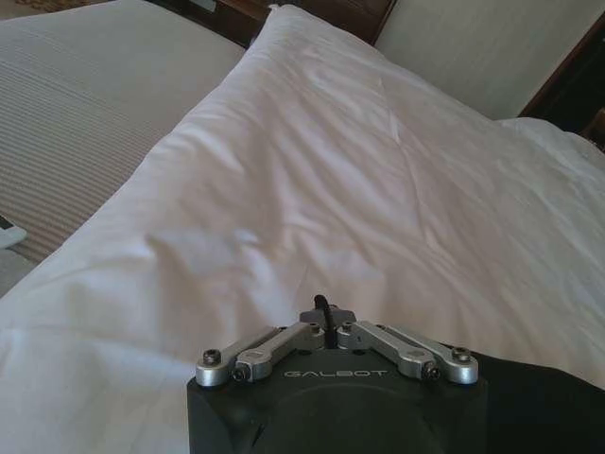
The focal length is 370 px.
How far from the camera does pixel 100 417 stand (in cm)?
16.2

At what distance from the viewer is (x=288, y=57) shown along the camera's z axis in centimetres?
82.2

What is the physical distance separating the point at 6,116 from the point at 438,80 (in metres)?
3.389

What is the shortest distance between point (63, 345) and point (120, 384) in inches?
1.38

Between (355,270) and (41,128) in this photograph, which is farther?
(41,128)

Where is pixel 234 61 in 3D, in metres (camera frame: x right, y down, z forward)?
(-0.227, -0.556, 1.203)

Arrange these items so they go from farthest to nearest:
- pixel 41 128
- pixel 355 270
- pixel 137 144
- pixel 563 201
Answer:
pixel 563 201, pixel 137 144, pixel 41 128, pixel 355 270

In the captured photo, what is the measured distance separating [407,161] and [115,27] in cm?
88.6

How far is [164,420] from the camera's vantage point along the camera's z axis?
17.2 centimetres

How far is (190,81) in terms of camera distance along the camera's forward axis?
3.014 ft

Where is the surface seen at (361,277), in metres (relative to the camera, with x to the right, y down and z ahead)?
(0.047, 0.038, 0.312)

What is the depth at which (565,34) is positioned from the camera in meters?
3.028

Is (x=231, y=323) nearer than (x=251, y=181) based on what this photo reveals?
Yes

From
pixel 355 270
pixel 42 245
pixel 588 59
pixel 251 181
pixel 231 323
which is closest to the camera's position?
pixel 231 323

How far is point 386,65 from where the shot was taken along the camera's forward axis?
1.188 meters

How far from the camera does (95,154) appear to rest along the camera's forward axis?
56.4 cm

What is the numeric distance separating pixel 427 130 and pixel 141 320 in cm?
74.4

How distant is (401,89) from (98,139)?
2.504 ft

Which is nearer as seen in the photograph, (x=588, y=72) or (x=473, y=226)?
(x=473, y=226)

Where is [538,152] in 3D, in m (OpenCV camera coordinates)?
(0.785, -0.268, 1.246)

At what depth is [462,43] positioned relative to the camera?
10.201 feet

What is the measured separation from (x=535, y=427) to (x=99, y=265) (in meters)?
0.290

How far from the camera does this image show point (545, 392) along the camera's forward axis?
0.803 feet
